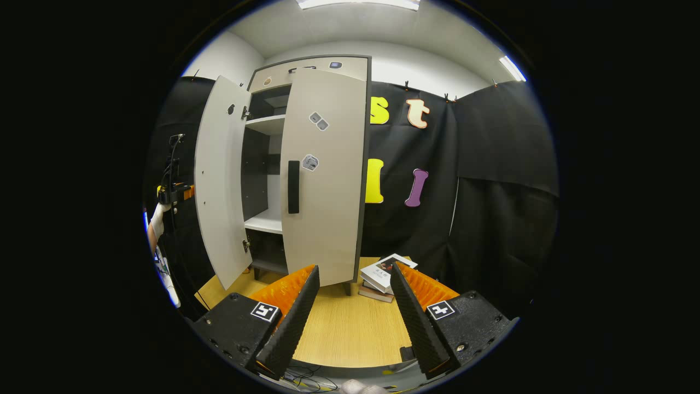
Quick one: how much further out is the surface at 344,305 than the counter located at 350,328? Answer in a sentence. Answer: The surface at 344,305 sits deeper in the scene than the counter located at 350,328, by 0.136 m.
What's the camera's distance to the surface at 422,321? Answer in a sentence. Answer: The surface at 422,321 sits 0.060 m from the camera.
How far away from the viewer does the surface at 231,223 sit? Answer in a sentence. Answer: The distance from the camera to the surface at 231,223 is 0.503 m.
Say the depth of the surface at 277,120. Answer in a sentence. Answer: The camera sees the surface at 277,120 at a depth of 0.452 m.
Checking: how far is the surface at 458,250 from my camera right now? Answer in a sentence. Answer: The camera is separated from the surface at 458,250 by 1.039 m.
Next, the distance between the surface at 277,120 and the counter located at 350,328. Answer in a sentence. Answer: The distance separating the surface at 277,120 and the counter located at 350,328 is roughly 0.900 m.
